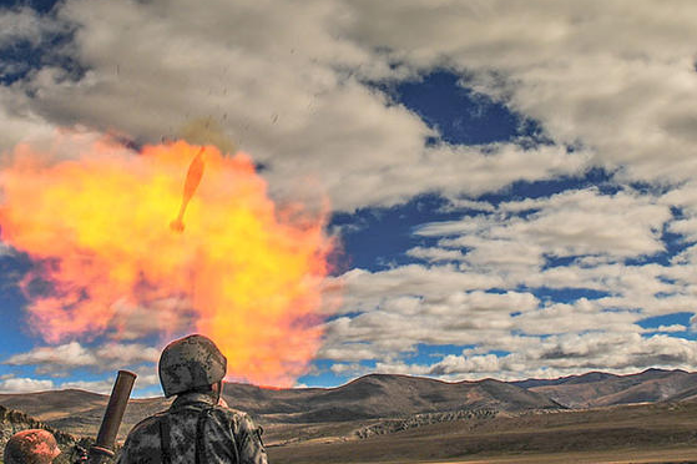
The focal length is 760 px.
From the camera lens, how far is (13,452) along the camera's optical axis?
957 cm

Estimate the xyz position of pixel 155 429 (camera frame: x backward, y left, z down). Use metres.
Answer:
(-7.44, 1.90, 1.95)

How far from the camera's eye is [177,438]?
7325mm

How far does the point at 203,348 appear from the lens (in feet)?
26.1

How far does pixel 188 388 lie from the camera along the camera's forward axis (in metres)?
7.76

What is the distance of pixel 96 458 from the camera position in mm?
8876

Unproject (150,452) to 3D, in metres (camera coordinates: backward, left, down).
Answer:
(-7.37, 1.94, 2.15)

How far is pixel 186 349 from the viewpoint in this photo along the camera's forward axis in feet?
26.0

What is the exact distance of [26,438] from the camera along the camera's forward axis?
982 centimetres

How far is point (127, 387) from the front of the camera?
9556 millimetres

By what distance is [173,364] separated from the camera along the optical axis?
7.82 meters
